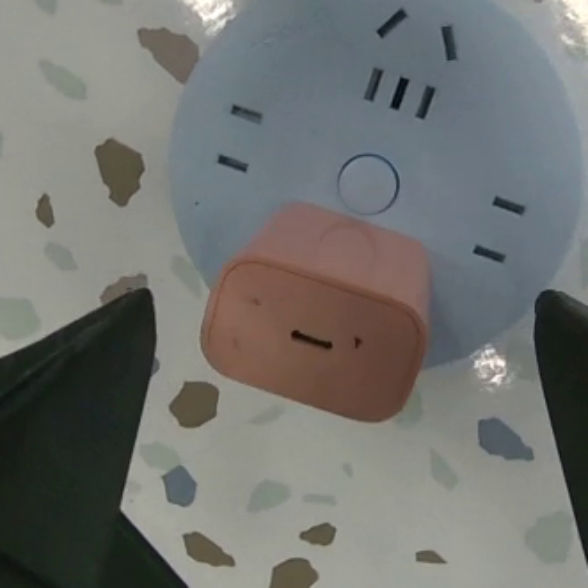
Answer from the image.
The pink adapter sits 18 mm from the gripper's fingertips.
